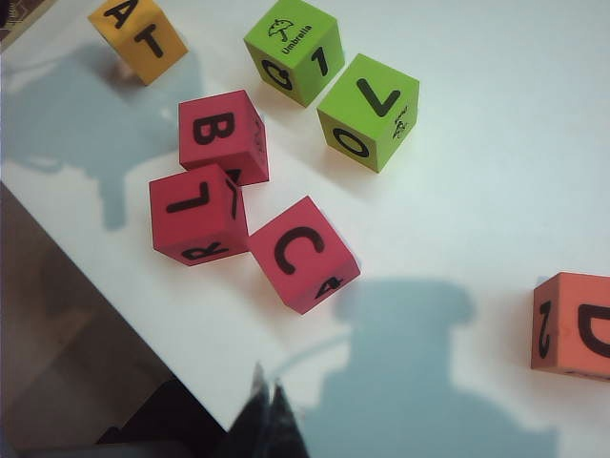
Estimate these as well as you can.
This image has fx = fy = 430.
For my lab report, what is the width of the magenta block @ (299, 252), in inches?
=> 1.9 inches
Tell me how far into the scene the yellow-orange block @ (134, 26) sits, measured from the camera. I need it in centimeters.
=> 35.5 centimeters
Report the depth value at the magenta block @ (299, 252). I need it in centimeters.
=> 26.5 centimeters
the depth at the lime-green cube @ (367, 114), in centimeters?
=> 28.5 centimeters
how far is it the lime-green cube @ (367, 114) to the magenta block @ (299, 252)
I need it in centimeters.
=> 10.2 centimeters
